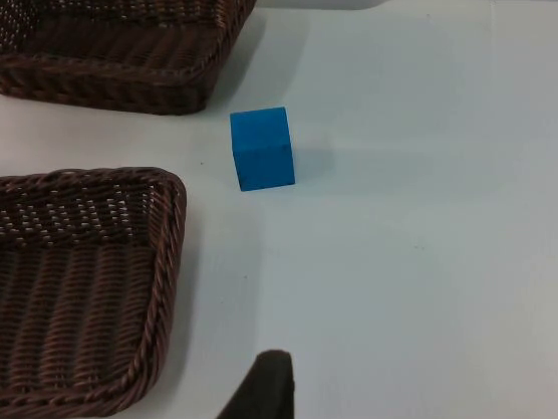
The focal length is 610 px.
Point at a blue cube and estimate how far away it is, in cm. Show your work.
Position in the image: (262, 147)
Edge pixels: (256, 110), (267, 188)
Size in the image = sqrt((267 - 256)**2 + (188 - 110)**2) = 79 px
Physical size ~ 6.7 cm
Distance = focal length * physical size / size in the image = 610 * 6.7 / 79 = 51.7 cm
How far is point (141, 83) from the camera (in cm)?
55.2
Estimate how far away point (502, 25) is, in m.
0.680
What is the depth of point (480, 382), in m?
0.410
